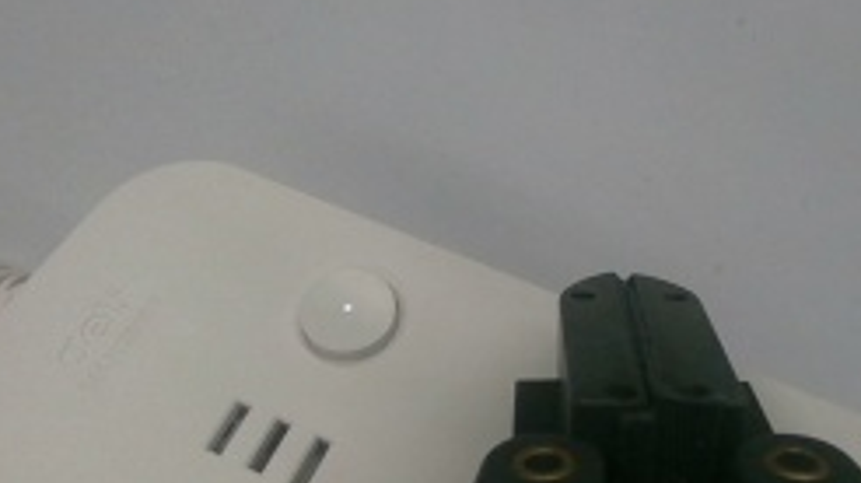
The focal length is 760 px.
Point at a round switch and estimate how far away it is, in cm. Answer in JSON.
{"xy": [344, 309], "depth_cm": 11.0}
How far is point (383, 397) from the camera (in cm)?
10.6
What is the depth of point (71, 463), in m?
0.10
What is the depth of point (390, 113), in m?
0.17
